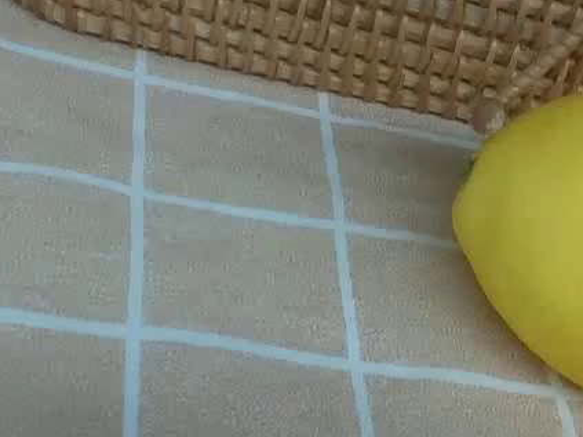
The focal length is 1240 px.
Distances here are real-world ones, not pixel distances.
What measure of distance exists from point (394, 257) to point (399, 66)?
0.170 ft

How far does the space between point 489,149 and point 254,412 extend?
7.9 centimetres

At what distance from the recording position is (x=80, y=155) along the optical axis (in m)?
0.276

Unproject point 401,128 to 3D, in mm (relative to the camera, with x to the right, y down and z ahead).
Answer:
(28, -23, 316)

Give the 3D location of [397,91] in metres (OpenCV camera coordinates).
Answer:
(0.027, -0.032, 0.314)

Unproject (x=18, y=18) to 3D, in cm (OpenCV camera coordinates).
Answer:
(-6.6, -4.8, 30.1)

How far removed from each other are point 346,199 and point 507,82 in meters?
0.054

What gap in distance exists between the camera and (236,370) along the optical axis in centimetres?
24.8

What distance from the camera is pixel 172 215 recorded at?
273 mm

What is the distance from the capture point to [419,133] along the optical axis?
0.318 metres

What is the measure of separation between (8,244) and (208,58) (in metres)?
0.079

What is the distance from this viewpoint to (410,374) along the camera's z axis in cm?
26.2

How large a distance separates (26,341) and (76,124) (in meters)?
0.063

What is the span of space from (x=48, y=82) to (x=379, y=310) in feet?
0.306

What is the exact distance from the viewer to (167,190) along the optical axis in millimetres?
277

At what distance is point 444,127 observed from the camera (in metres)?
0.323

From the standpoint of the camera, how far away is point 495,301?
0.267 m

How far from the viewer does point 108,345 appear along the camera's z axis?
0.795ft
